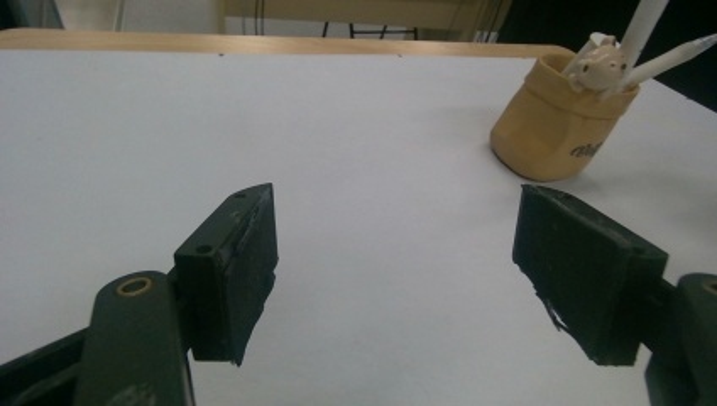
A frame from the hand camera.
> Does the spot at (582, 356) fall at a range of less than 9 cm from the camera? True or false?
false
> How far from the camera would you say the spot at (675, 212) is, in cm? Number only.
29.5
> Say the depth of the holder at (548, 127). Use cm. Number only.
26.2
